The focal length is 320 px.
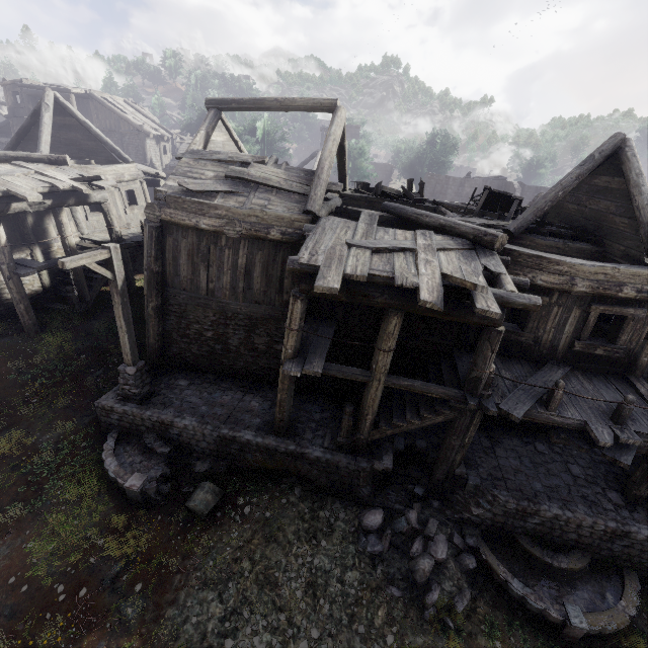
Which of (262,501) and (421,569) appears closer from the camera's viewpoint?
(421,569)

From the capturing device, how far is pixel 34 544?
7.68 m

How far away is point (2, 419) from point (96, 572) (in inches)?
249

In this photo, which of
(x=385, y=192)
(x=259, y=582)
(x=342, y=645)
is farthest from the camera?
(x=385, y=192)

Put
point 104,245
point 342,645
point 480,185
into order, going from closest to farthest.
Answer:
point 342,645 → point 104,245 → point 480,185

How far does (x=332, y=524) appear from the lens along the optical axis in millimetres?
8688

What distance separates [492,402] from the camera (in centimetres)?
773

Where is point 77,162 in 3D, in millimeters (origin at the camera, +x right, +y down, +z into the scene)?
(-13316, -8723, 17500)

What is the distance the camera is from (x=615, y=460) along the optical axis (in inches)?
283

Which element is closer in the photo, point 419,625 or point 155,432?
point 419,625

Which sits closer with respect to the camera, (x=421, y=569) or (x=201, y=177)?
(x=421, y=569)

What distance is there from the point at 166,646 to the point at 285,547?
9.51ft

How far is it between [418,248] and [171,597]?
31.8 feet

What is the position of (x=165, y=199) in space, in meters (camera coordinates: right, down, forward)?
(-4.71, -3.69, 9.63)

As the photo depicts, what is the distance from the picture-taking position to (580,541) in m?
8.05

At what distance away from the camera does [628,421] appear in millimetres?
7746

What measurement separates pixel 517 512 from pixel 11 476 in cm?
1359

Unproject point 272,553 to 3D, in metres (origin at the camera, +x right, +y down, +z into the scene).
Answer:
(-1.28, 5.73, 8.09)

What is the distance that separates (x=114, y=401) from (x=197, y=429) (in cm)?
291

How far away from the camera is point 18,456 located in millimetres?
9492

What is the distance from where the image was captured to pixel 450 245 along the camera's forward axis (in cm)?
803

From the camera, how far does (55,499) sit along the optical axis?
8.65 m

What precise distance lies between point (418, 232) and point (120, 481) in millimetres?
10179
